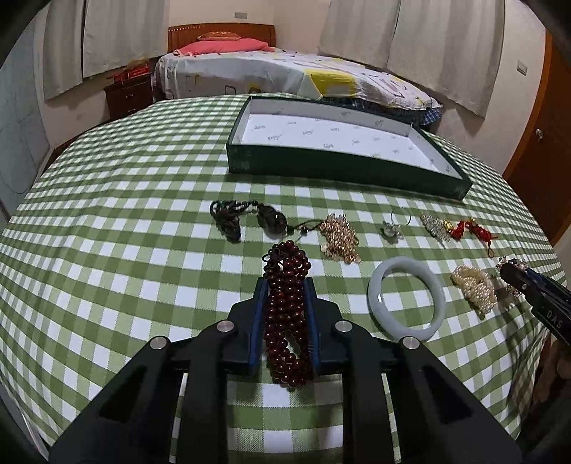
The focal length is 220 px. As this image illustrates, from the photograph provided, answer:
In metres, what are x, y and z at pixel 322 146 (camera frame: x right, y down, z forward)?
(0.050, -0.113, 0.281)

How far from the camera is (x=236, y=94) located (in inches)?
28.88

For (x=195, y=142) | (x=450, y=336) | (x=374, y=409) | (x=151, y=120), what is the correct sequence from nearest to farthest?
(x=374, y=409) < (x=450, y=336) < (x=195, y=142) < (x=151, y=120)

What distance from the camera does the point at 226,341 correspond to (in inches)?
2.69

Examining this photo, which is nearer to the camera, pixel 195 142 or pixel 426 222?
pixel 426 222

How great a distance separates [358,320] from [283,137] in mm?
251

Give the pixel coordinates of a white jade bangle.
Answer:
(407,298)

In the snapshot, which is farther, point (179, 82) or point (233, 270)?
point (179, 82)

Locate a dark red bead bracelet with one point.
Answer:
(286,303)

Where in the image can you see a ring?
(391, 228)

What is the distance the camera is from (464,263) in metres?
0.17

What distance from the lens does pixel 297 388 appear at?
98 millimetres

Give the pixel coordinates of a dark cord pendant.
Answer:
(273,221)

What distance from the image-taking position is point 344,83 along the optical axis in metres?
0.57

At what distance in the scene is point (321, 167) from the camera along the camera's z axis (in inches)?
8.49

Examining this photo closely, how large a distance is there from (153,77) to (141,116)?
201.1 cm

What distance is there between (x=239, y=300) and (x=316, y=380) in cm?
6.8

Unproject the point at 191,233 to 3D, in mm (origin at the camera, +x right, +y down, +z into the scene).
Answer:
(-74, 2, 163)

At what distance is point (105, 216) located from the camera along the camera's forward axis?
0.16m

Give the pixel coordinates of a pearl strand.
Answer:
[474, 289]

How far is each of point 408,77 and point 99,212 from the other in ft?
6.45

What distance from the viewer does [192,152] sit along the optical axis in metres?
0.25
